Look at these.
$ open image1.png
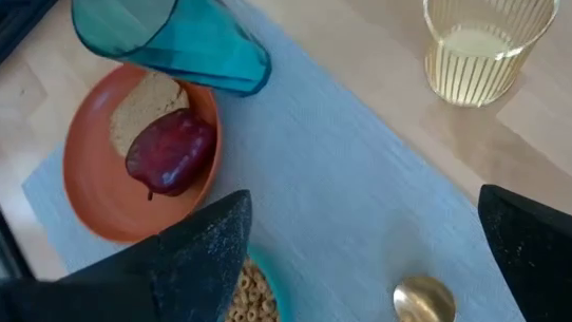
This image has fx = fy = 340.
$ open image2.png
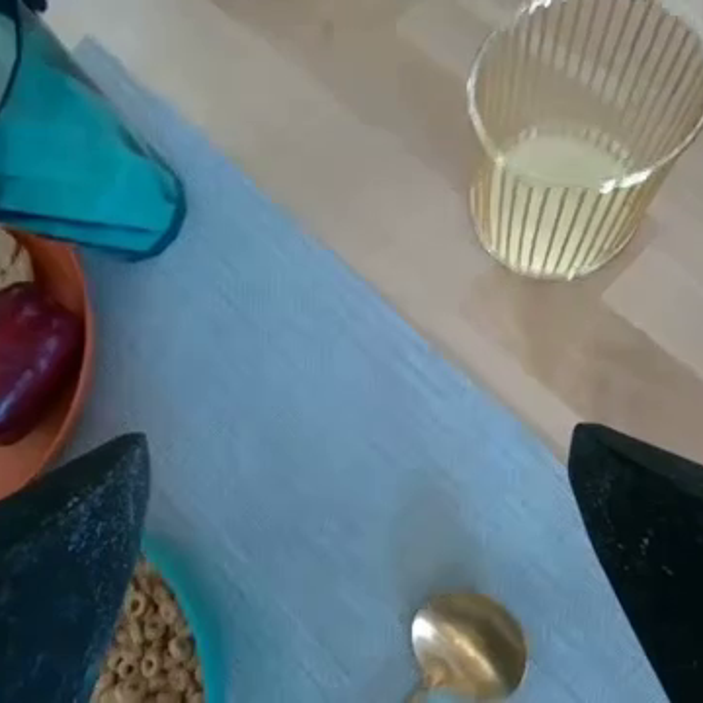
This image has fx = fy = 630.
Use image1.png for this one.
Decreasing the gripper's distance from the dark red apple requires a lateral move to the left.
